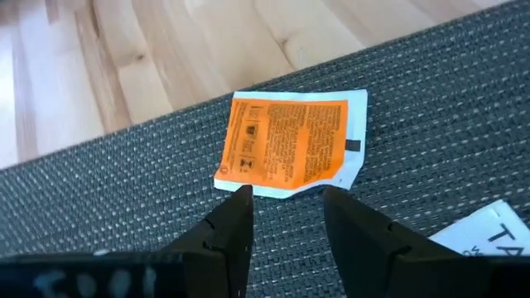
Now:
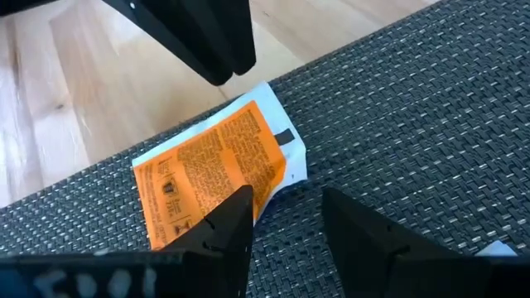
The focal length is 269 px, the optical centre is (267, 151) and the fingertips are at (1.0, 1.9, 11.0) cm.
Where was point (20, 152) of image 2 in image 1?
[107, 95]
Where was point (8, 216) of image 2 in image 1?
[104, 144]
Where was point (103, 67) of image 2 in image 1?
[179, 26]
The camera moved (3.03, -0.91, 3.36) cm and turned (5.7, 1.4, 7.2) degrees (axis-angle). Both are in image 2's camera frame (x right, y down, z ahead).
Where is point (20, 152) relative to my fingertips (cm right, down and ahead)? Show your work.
In image 1: (107, 95)
Lens distortion: small
Without the rotation = (107, 95) rotated by (-5.7, -1.4, -7.2) degrees = (96, 143)
Shift in x = 96 - 20 = 76 px
Pixels from centre = 96 - 267 = -171 px
Depth = (focal length * move right - pixels from centre * move ahead) / shift = (269 * 3.03 - (-171) * 3.36) / 76 = (815.07 - (-574.56)) / 76 = 1389.63 / 76 = 18.3 cm
Right of the camera ~ -17.1 cm
Down from the camera ~ 0.1 cm
From the fingertips = (right, down, depth) - fingertips = (-17.1, 0.1, 18.3) - (1.0, 1.9, 11.0) = (-18.1, -1.8, 7.3) cm
Is that point where the fingertips would close? no
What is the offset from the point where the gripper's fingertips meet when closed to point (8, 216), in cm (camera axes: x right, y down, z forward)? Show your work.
In image 1: (104, 144)
Lens distortion: small
Without the rotation = (104, 144) rotated by (-5.7, -1.4, -7.2) degrees = (96, 192)
Shift in x = 96 - 8 = 88 px
Pixels from centre = 96 - 267 = -171 px
Depth = (focal length * move right - pixels from centre * move ahead) / shift = (269 * 3.03 - (-171) * 3.36) / 88 = (815.07 - (-574.56)) / 88 = 1389.63 / 88 = 15.8 cm
Right of the camera ~ -15.4 cm
Down from the camera ~ 3.9 cm
From the fingertips = (right, down, depth) - fingertips = (-15.4, 3.9, 15.8) - (1.0, 1.9, 11.0) = (-16.4, 2.0, 4.8) cm
Is that point where the fingertips would close? no
